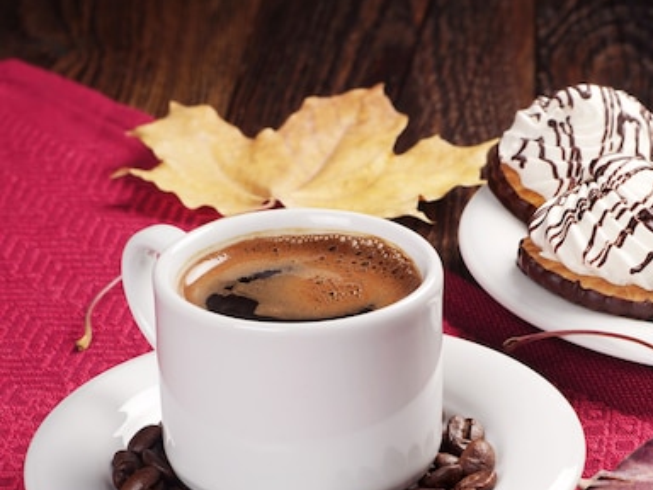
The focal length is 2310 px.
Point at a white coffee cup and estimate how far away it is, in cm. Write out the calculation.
Position in the image: (289, 376)
Endpoints: (123, 284), (436, 451)
Size in the image = √((436 − 123)² + (451 − 284)²) = 355 px
Physical size ≈ 7.8 cm
Distance from the camera = focal length × physical size ÷ size in the image = 2310 × 7.8 ÷ 355 = 50.8 cm
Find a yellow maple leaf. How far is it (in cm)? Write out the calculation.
Position in the image: (306, 159)
Endpoints: (116, 172), (483, 162)
Size in the image = √((483 − 116)² + (172 − 162)²) = 367 px
Physical size ≈ 11.7 cm
Distance from the camera = focal length × physical size ÷ size in the image = 2310 × 11.7 ÷ 367 = 73.6 cm
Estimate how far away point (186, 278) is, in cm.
52.3
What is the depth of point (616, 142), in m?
0.683
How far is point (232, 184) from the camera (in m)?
0.723
